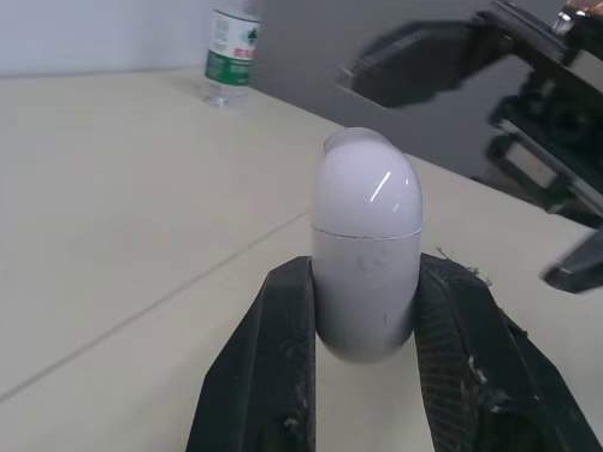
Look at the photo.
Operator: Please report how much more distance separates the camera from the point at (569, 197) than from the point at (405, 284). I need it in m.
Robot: 0.071 meters.
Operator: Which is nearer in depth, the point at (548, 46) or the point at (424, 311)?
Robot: The point at (424, 311).
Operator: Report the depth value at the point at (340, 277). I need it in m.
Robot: 0.082 meters.
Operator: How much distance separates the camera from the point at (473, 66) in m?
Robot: 0.162 meters.
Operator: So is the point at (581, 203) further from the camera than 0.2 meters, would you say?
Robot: No.
